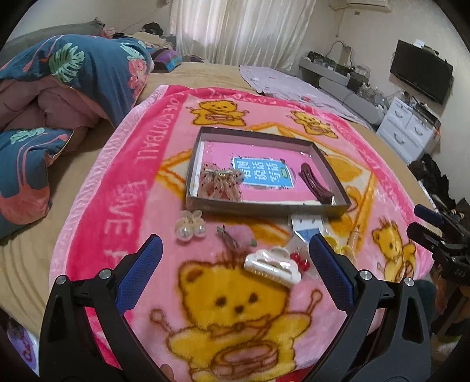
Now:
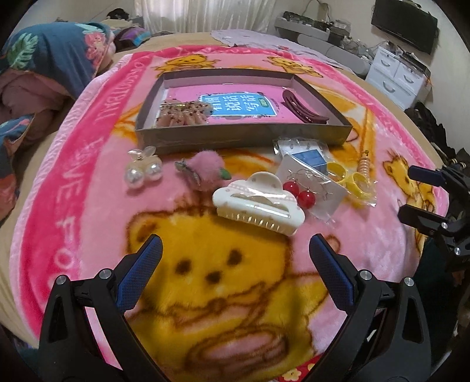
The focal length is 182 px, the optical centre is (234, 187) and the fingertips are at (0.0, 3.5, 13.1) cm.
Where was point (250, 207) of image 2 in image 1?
[268, 269]
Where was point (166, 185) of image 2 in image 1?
[209, 242]
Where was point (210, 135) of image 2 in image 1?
[243, 207]
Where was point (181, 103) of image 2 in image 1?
[220, 171]
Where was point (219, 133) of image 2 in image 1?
[250, 207]
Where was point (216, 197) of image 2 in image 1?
[248, 260]
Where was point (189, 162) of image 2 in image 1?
[230, 232]
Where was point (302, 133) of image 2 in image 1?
[310, 209]
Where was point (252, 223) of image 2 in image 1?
[267, 277]
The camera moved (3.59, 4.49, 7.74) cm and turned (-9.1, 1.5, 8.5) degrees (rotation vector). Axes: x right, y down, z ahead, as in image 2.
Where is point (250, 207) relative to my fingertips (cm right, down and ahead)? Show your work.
Same point in image 1: (268, 269)
Lens distortion: too large to triangulate
Depth by eye: about 14.1 cm
Right of the camera = (x - centre x) * depth / focal length = (250 - 234) * 14.1 / 182 = 1.2 cm
Down from the camera = (y - centre y) * depth / focal length = (207 - 187) * 14.1 / 182 = 1.5 cm
From the fingertips = (right, down, depth) - fingertips = (1.2, 1.5, 14.1) - (0.0, 3.5, 13.1) = (1.2, -2.0, 1.0) cm
Would closing now pinch that exact spot? no
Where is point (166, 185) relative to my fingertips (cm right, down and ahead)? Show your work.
Same point in image 1: (209, 242)
Lens distortion: small
Without the rotation = (209, 242) rotated by (9.1, -1.5, -8.5) degrees = (211, 215)
Parallax in x = 211 - 166 = 45 px
Pixels from centre = 211 - 234 = -23 px
Depth = (focal length * move right - pixels from centre * move ahead) / parallax = (182 * 3.59 - (-23) * 7.74) / 45 = (653.38 - (-178.02)) / 45 = 831.4 / 45 = 18.5 cm
Right of the camera: about -7.3 cm
Down from the camera: about -0.2 cm
From the fingertips = (right, down, depth) - fingertips = (-7.3, -0.2, 18.5) - (0.0, 3.5, 13.1) = (-7.3, -3.7, 5.4) cm
Would closing now pinch that exact spot? no
